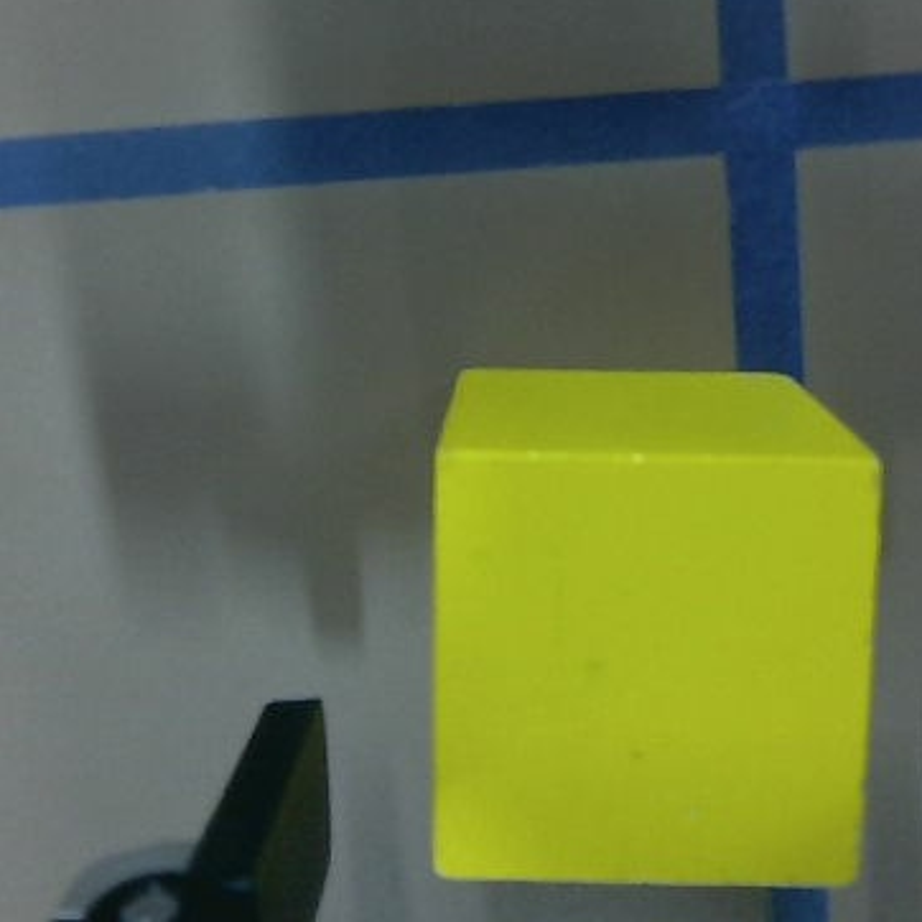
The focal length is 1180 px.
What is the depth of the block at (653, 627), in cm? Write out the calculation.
Real size: about 4.9 cm
Edge pixels: (436, 624), (872, 631)
Apparent size = sqrt((872 - 436)^2 + (631 - 624)^2) = 436 px
Distance = focal length * real size / apparent size = 1180 * 4.9 / 436 = 13.3 cm
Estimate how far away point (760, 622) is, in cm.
13.2
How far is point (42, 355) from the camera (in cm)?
17.7
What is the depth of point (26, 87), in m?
0.171
